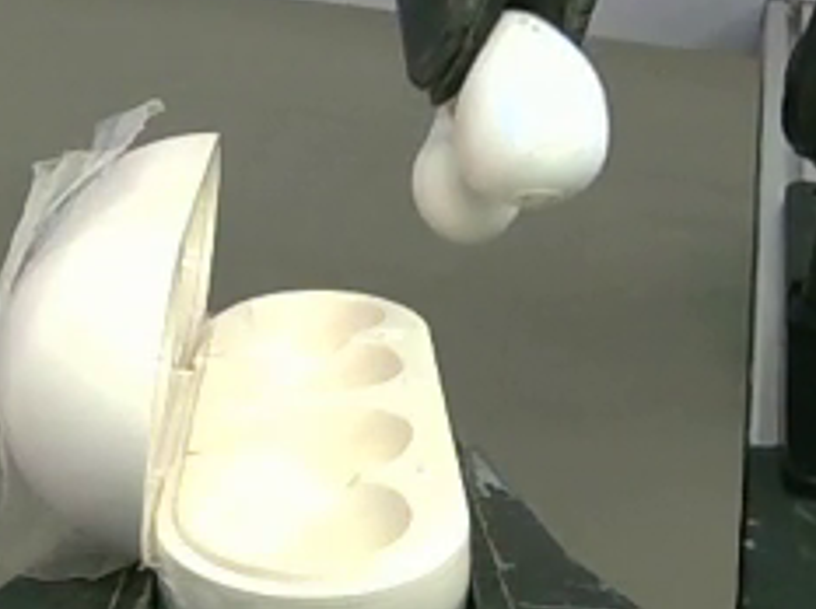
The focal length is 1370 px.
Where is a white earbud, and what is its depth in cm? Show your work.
Position in the image: (520, 141)
Edges: (449, 241), (581, 51)
Apparent size = sqrt((581 - 449)**2 + (241 - 51)**2) = 231 px
Real size ~ 2.4 cm
Depth = focal length * real size / apparent size = 1370 * 2.4 / 231 = 14.2 cm
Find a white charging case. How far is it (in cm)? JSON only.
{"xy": [257, 449], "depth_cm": 11.0}
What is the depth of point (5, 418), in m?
0.100
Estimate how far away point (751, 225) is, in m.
0.609
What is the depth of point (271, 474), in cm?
10.7
